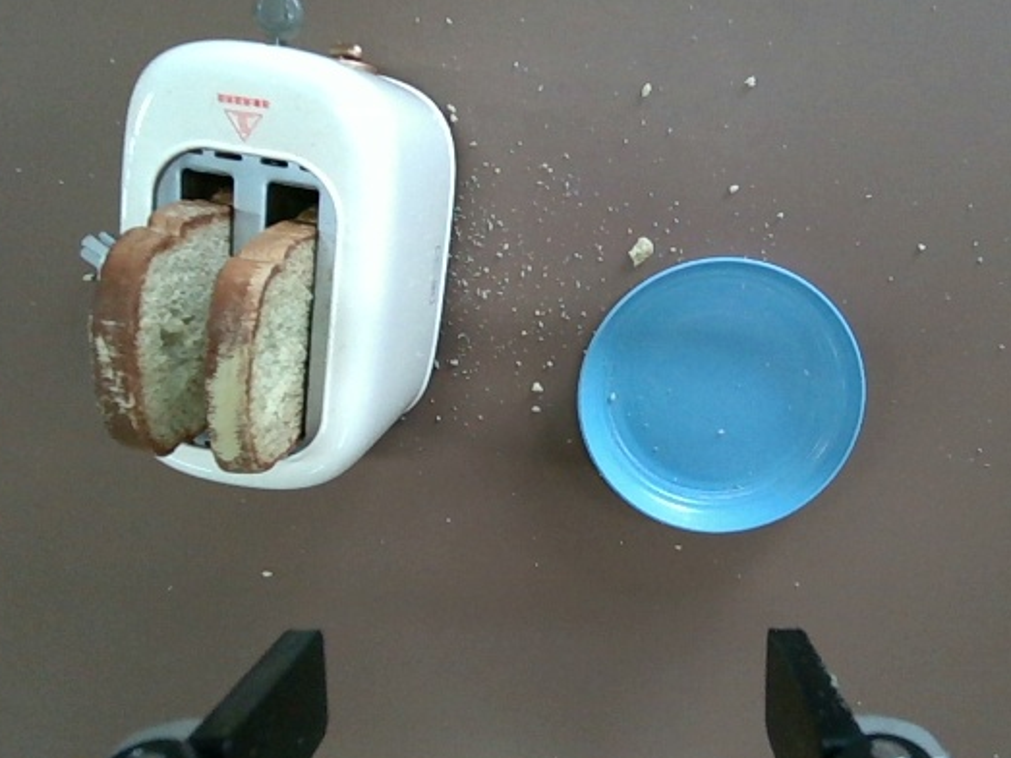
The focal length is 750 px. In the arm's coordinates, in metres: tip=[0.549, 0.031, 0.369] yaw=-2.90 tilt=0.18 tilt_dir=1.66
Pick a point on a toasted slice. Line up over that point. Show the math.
Toasted slice: pixel (157, 275)
Where the gripper would land: (594, 310)
Offset right in the image ≈ -0.174 m
Offset up in the image ≈ 0.060 m
Image right, in the arm's axes = (cos(yaw), sin(yaw)) = (cos(-2.90), sin(-2.90)) = (-0.971, -0.239)
Image up, in the arm's axes = (-sin(yaw), cos(yaw)) = (0.239, -0.971)
Move = offset right × image right + offset up × image up = -0.174 × (-0.971, -0.239) + 0.060 × (0.239, -0.971) = (0.183, -0.017) m
Goal = tip + move = (0.549, 0.031) + (0.183, -0.017) = (0.732, 0.014) m
Length of the move = √(0.183² + (-0.017)²) = 0.184 m
Lined up before moving (within 0.02 m)? 0.184 ≥ 0.02, so no
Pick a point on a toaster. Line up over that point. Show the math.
Toaster: pixel (290, 130)
Where the gripper would land: (594, 310)
Offset right in the image ≈ -0.132 m
Offset up in the image ≈ 0.119 m
Image right, in the arm's axes = (cos(yaw), sin(yaw)) = (cos(-2.90), sin(-2.90)) = (-0.971, -0.239)
Image up, in the arm's axes = (-sin(yaw), cos(yaw)) = (0.239, -0.971)
Move = offset right × image right + offset up × image up = -0.132 × (-0.971, -0.239) + 0.119 × (0.239, -0.971) = (0.157, -0.084) m
Goal = tip + move = (0.549, 0.031) + (0.157, -0.084) = (0.706, -0.053) m
Length of the move = √(0.157² + (-0.084)²) = 0.178 m
Lined up before moving (within 0.02 m)? 0.178 ≥ 0.02, so no
